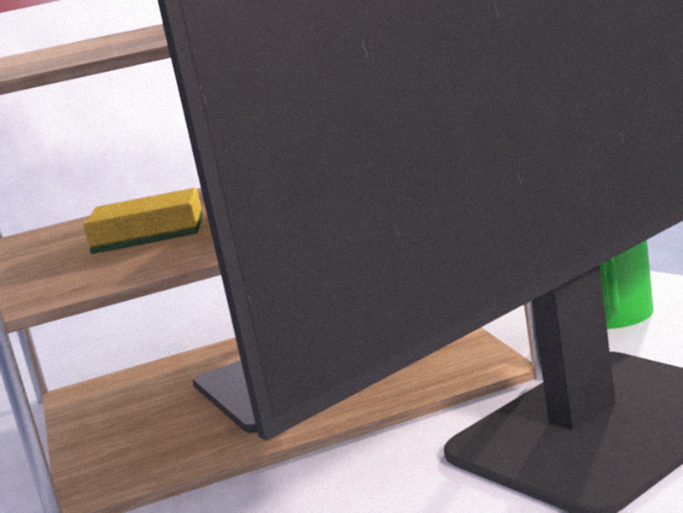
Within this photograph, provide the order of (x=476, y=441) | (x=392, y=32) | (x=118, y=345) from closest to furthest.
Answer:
(x=392, y=32), (x=476, y=441), (x=118, y=345)

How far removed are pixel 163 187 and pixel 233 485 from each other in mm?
697

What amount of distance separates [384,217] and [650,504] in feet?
0.926

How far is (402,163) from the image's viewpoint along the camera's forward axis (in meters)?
0.667

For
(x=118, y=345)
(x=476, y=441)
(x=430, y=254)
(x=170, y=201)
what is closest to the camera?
(x=430, y=254)

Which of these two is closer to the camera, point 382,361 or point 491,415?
point 382,361

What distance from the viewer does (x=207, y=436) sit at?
3.084 ft

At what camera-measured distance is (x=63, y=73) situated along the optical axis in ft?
2.495

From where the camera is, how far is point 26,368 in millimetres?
1221

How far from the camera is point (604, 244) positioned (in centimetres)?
80.7

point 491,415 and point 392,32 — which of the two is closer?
point 392,32

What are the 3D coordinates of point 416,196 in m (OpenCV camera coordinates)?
(0.049, -0.039, 0.678)

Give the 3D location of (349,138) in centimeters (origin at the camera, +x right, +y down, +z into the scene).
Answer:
(0.5, -7.2, 63.8)

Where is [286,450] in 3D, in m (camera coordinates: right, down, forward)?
(-0.047, 0.165, 0.888)

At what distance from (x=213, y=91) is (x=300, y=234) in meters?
0.103

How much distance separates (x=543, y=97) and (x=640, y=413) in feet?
0.895

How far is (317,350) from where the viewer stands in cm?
64.3

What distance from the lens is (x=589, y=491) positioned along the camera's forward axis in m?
0.742

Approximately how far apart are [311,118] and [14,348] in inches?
31.74

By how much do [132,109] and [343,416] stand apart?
2.227 ft

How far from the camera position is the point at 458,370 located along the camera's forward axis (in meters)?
0.974

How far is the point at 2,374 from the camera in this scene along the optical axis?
79.4cm
